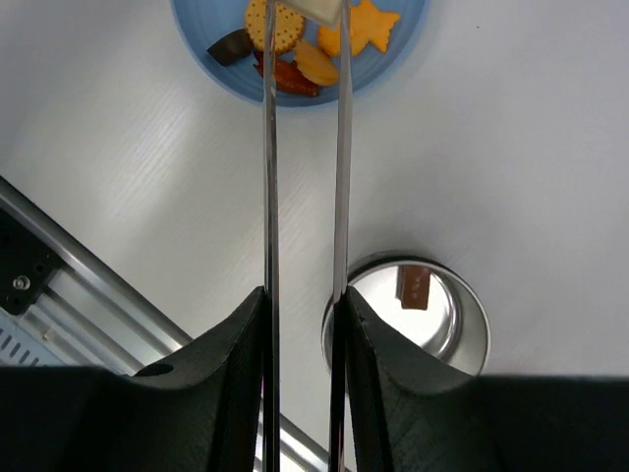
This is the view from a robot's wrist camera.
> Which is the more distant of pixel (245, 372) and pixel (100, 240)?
Pixel (100, 240), it's more distant.
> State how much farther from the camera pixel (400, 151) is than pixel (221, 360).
24.1 centimeters more distance.
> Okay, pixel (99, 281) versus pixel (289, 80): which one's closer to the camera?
It looks like pixel (289, 80) is nearer.
